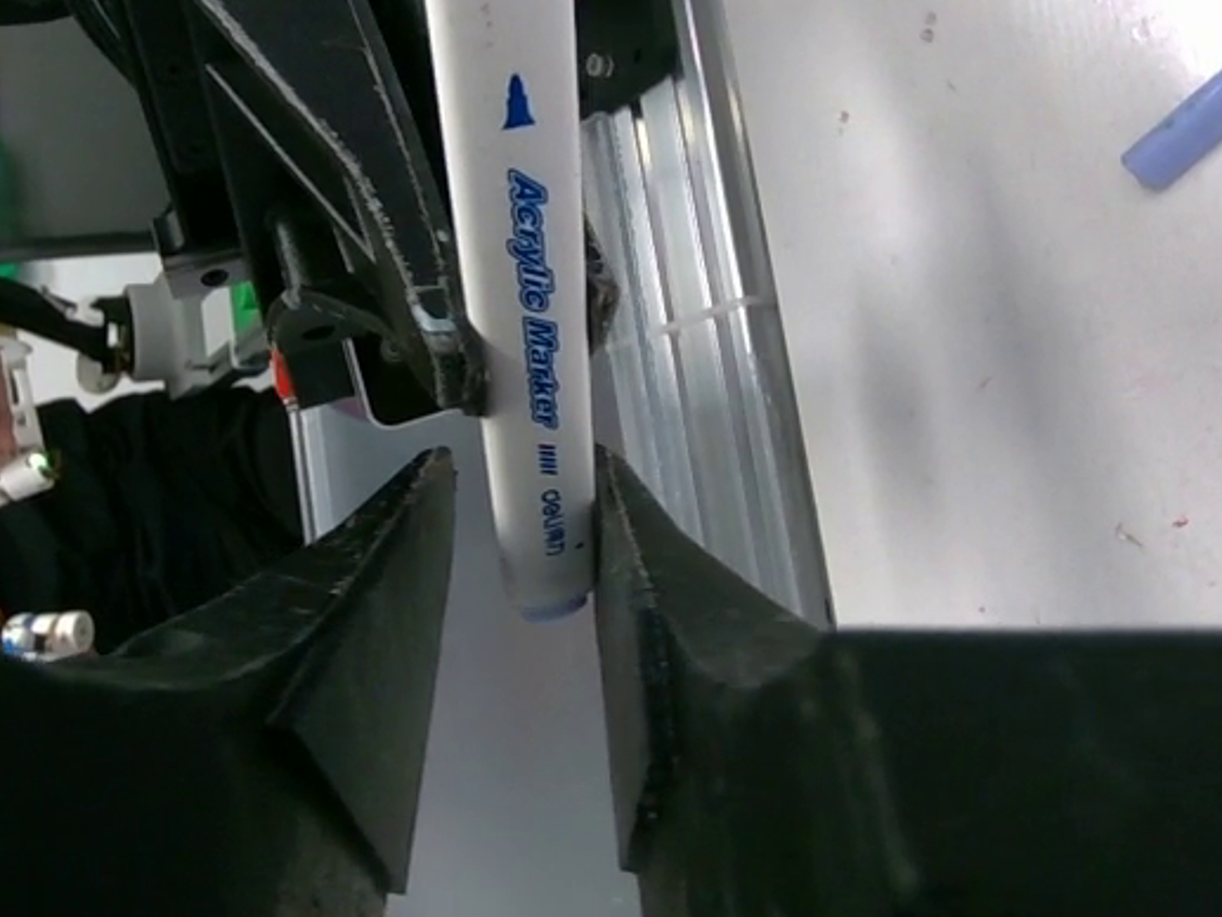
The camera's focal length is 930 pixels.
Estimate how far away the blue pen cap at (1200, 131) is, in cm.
23.6
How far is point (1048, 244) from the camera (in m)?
0.268
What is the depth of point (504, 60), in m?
0.095
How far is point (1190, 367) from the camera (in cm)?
23.9
